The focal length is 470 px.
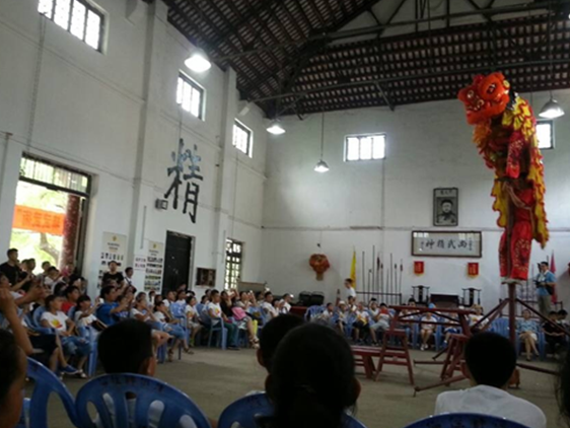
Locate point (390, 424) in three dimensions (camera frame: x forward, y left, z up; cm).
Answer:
(333, -74, -147)

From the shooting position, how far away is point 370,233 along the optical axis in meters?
11.4

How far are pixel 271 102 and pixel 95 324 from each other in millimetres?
8504

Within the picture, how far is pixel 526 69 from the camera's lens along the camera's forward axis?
33.3ft

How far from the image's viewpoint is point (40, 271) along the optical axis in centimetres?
660

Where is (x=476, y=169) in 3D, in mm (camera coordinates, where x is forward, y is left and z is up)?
(10856, -4334, 1002)

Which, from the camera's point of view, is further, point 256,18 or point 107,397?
point 256,18

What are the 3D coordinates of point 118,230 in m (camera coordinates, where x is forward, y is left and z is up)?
(7.37, 2.62, -0.26)

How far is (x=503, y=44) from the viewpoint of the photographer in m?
9.65

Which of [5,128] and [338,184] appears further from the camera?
[338,184]

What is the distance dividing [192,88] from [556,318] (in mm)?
7743

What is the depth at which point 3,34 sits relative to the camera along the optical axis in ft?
18.2

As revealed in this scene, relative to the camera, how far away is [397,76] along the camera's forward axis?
1048cm

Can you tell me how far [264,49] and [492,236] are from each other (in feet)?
20.6

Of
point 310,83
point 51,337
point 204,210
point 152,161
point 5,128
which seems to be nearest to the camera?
point 51,337

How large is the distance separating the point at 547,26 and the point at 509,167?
6.05 m

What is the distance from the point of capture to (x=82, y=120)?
676cm

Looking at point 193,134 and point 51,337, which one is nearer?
point 51,337

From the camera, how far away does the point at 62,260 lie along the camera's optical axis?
6804mm

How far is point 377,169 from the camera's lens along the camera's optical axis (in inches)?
457

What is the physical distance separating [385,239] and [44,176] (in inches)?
298

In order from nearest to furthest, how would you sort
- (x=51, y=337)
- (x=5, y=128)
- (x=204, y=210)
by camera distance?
(x=51, y=337) < (x=5, y=128) < (x=204, y=210)

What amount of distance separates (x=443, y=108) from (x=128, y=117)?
737 cm
